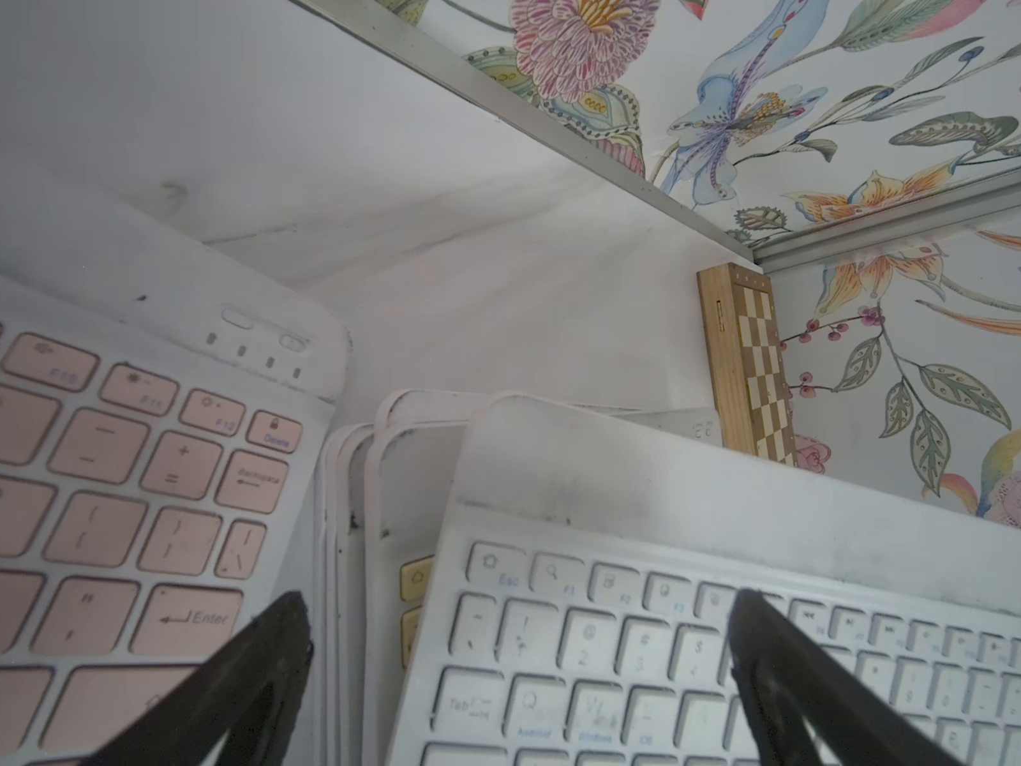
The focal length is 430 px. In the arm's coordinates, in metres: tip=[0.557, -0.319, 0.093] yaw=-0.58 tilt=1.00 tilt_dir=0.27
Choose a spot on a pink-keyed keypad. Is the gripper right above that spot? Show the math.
Pink-keyed keypad: at (81, 477)
Spot straight below the gripper: (463, 598)
Gap right in the picture ≈ -0.073 m
Gap up in the picture ≈ 0.029 m
Picture right, in the arm's axes = (cos(yaw), sin(yaw)) = (cos(-0.58), sin(-0.58)) = (0.836, -0.548)
Picture up, in the arm's axes = (-sin(yaw), cos(yaw)) = (0.548, 0.836)
Move = gap right × picture right + gap up × picture up = -0.073 × (0.836, -0.548) + 0.029 × (0.548, 0.836) = (-0.045, 0.064) m
New position = tip + move = (0.557, -0.319) + (-0.045, 0.064) = (0.512, -0.255) m
Distance to move = √((-0.045)² + 0.064²) = 0.078 m
Lined up (within 0.02 m)? 0.078 ≥ 0.02, so no
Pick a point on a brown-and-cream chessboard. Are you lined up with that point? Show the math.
Brown-and-cream chessboard: at (748, 359)
Spot straight below the gripper: (463, 598)
Gap right in the picture ≈ 0.328 m
Gap up in the picture ≈ 0.122 m
Picture right, in the arm's axes = (cos(yaw), sin(yaw)) = (cos(-0.58), sin(-0.58)) = (0.836, -0.548)
Picture up, in the arm's axes = (-sin(yaw), cos(yaw)) = (0.548, 0.836)
Move = gap right × picture right + gap up × picture up = 0.328 × (0.836, -0.548) + 0.122 × (0.548, 0.836) = (0.341, -0.078) m
New position = tip + move = (0.557, -0.319) + (0.341, -0.078) = (0.898, -0.397) m
Distance to move = √(0.341² + (-0.078)²) = 0.350 m
Lined up (within 0.02 m)? 0.350 ≥ 0.02, so no
